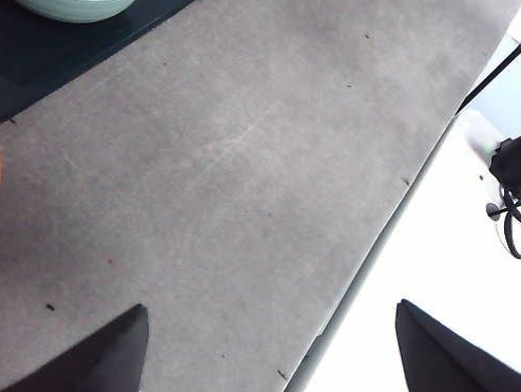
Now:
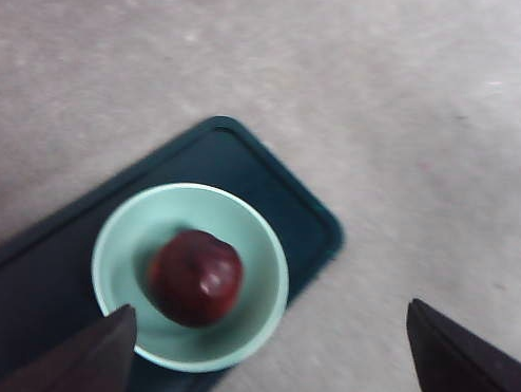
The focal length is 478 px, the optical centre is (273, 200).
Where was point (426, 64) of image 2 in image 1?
out of view
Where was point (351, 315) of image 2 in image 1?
[231, 33]
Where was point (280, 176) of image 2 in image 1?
out of view
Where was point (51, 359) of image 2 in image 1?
on the gripper
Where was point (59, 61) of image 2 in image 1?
out of view
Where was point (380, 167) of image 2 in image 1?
out of view
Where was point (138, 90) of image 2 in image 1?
out of view
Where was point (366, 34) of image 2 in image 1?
out of view
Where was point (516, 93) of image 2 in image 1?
out of view
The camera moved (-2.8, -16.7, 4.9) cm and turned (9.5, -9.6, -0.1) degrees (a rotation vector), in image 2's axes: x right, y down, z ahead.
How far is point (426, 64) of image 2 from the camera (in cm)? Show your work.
Same point in image 1: out of view, so can't triangulate
Estimated depth ~ 57.5 cm
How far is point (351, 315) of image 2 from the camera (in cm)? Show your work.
Same point in image 1: (231, 33)
Lens distortion: small
Corrected for the turn = (231, 33) rotated by (-9.5, 9.6, 0.1) degrees = (312, 118)
Parallax in y = 118 - 315 = -197 px
Pixels from centre = 118 - 200 = -82 px
Depth = (focal length * move down - pixels from centre * move ahead) / parallax = (478 * (-16.7) - (-82) * 4.9) / (-197) = (-7982.6 - (-401.8)) / (-197) = -7580.8 / (-197) = 38.5 cm
